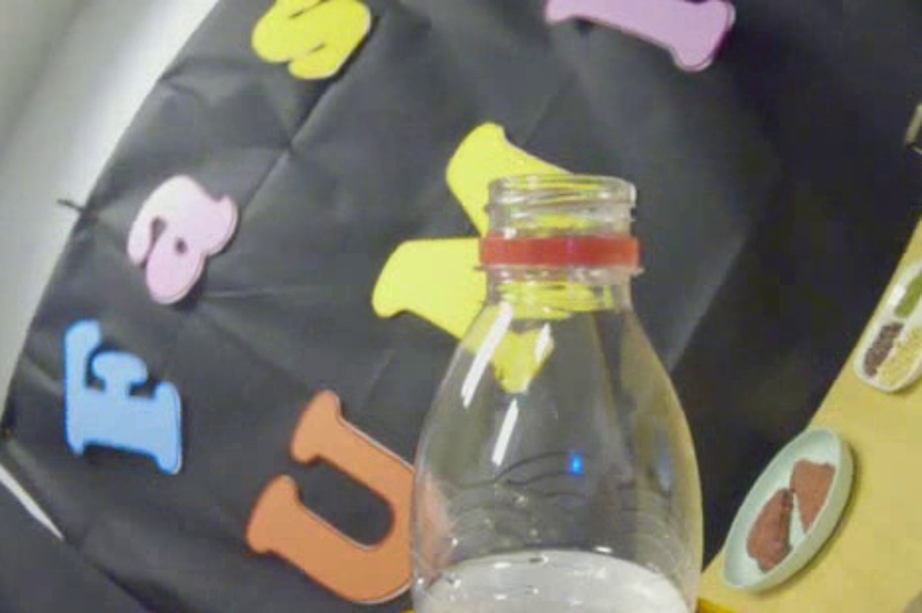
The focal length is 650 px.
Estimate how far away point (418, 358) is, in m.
0.910
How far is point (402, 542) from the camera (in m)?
0.891
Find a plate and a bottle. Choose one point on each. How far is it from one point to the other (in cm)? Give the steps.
Plate: at (750, 576), depth ≈ 56.8 cm
Bottle: at (556, 493), depth ≈ 10.4 cm
Gap in the image plane ≈ 29.2 cm
Depth gap = 56.8 − 10.4 = 46.4 cm
Straight-line distance = √(gap in the image plane² + depth gap²) = √(29.2² + 46.4²) = 54.8 cm
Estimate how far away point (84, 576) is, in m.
0.874
